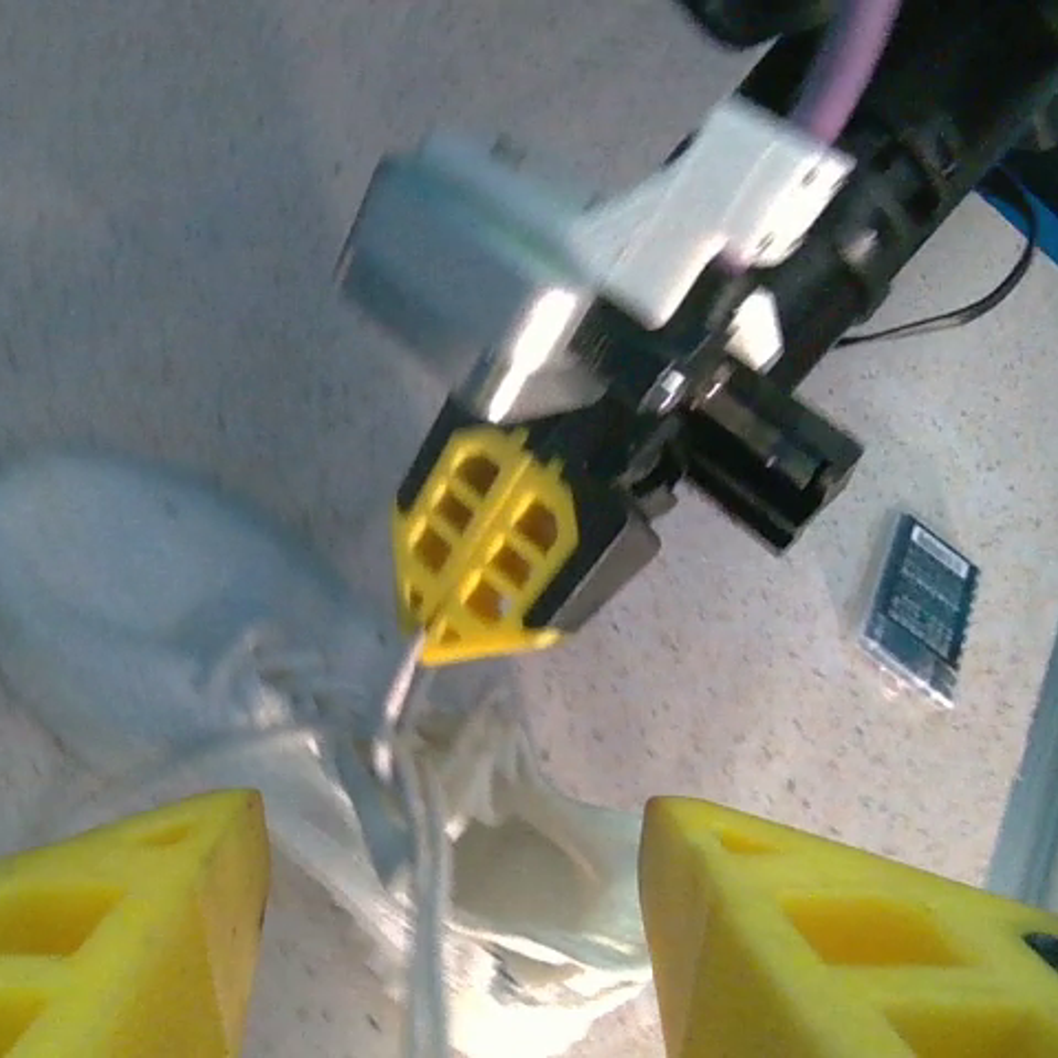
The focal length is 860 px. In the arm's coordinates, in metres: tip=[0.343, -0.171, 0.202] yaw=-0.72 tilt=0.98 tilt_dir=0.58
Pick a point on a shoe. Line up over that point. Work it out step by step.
Shoe: at (139, 607)
Where the gripper would land: (218, 909)
Gap right in the image ≈ -0.036 m
Gap up in the image ≈ 0.082 m
Image right, in the arm's axes = (cos(yaw), sin(yaw)) = (cos(-0.72), sin(-0.72)) = (0.752, -0.659)
Image up, in the arm's axes = (-sin(yaw), cos(yaw)) = (0.659, 0.752)
Move = gap right × image right + gap up × image up = -0.036 × (0.752, -0.659) + 0.082 × (0.659, 0.752) = (0.027, 0.085) m
Target = tip + move = (0.343, -0.171) + (0.027, 0.085) = (0.370, -0.086) m
Length of the move = √(0.027² + 0.085²) = 0.089 m
Lined up before the move (within 0.02 m)? 0.089 ≥ 0.02, so no
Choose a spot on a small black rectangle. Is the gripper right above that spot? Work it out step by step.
Small black rectangle: at (918, 622)
Where the gripper would land: (218, 909)
Gap right in the image ≈ 0.299 m
Gap up in the image ≈ 0.126 m
Image right, in the arm's axes = (cos(yaw), sin(yaw)) = (cos(-0.72), sin(-0.72)) = (0.752, -0.659)
Image up, in the arm's axes = (-sin(yaw), cos(yaw)) = (0.659, 0.752)
Move = gap right × image right + gap up × image up = 0.299 × (0.752, -0.659) + 0.126 × (0.659, 0.752) = (0.308, -0.102) m
Target = tip + move = (0.343, -0.171) + (0.308, -0.102) = (0.651, -0.273) m
Length of the move = √(0.308² + (-0.102)²) = 0.324 m
Lined up (within 0.02 m)? 0.324 ≥ 0.02, so no
